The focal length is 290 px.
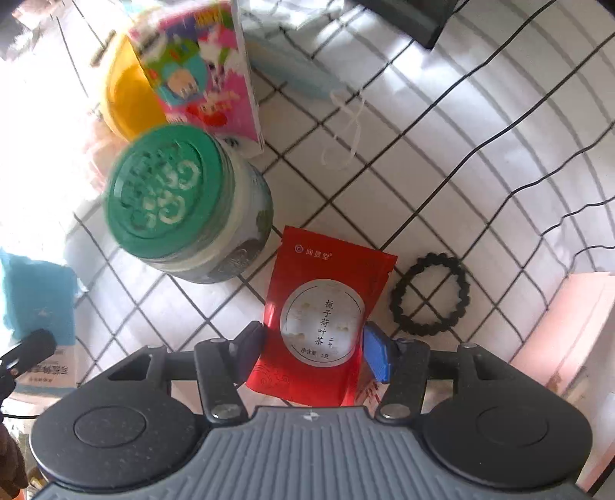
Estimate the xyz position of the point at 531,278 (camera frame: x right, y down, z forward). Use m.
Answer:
(0.181, 0.013, 0.185)

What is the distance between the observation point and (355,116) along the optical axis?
198 mm

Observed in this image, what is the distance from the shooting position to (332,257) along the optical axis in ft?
0.453

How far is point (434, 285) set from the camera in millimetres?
189

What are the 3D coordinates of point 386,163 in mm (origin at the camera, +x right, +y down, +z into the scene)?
(54, -73, 195)

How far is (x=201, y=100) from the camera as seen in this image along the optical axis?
141 millimetres

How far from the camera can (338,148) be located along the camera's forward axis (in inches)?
7.76

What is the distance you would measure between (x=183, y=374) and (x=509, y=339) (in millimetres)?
226

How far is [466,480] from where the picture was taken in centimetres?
3.5

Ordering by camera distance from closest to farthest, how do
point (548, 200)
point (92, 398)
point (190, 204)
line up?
point (92, 398)
point (190, 204)
point (548, 200)

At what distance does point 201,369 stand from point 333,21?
25.2cm

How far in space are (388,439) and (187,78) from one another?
0.595 feet

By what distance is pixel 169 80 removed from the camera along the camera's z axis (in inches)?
4.82

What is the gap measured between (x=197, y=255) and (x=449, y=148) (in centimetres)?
19.4

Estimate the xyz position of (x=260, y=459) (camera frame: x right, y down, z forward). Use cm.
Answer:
(-1.0, 3.7, 4.4)

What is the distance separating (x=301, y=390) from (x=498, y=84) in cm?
24.9

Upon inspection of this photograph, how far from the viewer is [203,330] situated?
193 mm

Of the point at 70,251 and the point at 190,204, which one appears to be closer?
the point at 190,204

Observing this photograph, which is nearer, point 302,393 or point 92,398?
point 92,398

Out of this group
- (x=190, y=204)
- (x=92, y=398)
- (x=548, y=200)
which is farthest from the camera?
(x=548, y=200)

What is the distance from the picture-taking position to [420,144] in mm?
194

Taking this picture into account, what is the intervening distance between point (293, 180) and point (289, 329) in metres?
0.109

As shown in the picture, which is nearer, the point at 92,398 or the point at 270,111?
the point at 92,398
